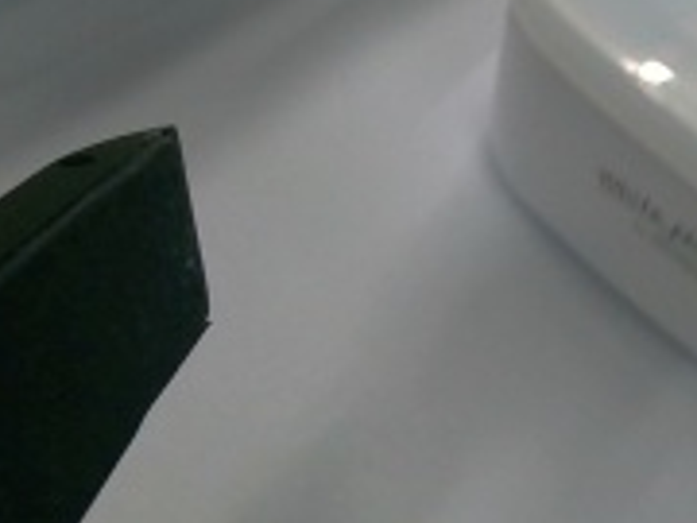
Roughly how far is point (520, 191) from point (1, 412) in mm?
117

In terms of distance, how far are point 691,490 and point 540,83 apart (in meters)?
0.079

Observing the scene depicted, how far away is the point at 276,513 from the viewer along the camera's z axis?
0.495 feet

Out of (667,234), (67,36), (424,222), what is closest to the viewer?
(667,234)

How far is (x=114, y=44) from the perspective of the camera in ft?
0.638

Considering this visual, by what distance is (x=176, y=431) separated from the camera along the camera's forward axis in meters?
0.158

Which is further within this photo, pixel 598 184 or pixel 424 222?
pixel 424 222

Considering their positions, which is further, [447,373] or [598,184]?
[447,373]

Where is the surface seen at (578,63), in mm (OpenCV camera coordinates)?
(32, -28, 114)

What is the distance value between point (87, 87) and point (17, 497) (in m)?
0.131

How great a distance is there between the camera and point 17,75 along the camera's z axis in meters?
0.192

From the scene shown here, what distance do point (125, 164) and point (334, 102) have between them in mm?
103

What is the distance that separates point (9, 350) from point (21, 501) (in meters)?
0.012

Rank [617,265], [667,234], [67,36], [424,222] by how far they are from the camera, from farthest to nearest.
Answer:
[67,36] → [424,222] → [617,265] → [667,234]

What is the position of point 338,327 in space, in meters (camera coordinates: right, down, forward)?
(-0.001, 0.012, 0.165)

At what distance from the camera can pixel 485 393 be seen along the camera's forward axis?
15.8cm

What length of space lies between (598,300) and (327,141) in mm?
66

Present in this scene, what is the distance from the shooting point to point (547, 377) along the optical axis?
15.9 centimetres

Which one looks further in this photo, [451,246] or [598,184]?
[451,246]

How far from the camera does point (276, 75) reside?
190 millimetres

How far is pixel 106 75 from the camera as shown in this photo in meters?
0.191

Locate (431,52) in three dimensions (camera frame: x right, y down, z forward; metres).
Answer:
(0.019, -0.048, 0.193)

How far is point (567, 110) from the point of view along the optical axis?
131 mm
